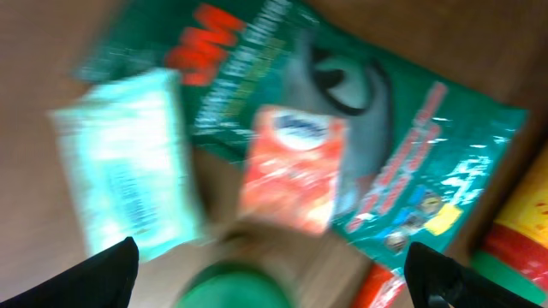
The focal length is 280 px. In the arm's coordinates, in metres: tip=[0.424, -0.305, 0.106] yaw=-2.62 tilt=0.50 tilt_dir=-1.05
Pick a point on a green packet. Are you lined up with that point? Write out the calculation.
Green packet: pixel (122, 145)
Where the gripper would land: (271, 214)
Gap right in the picture ≈ -0.099 m
Gap up in the picture ≈ 0.047 m
Picture right, in the arm's axes = (cos(yaw), sin(yaw)) = (cos(-2.62), sin(-2.62)) = (-0.867, -0.498)
Picture up, in the arm's axes = (-sin(yaw), cos(yaw)) = (0.498, -0.867)
Move = gap right * picture right + gap up * picture up = -0.099 * (-0.867, -0.498) + 0.047 * (0.498, -0.867) = (0.109, 0.009) m
New position = tip + move = (0.424, -0.305) + (0.109, 0.009) = (0.533, -0.296) m
Length of the move = sqrt(0.109^2 + 0.009^2) = 0.109 m
Lined up (within 0.02 m)? 0.109 >= 0.02, so no
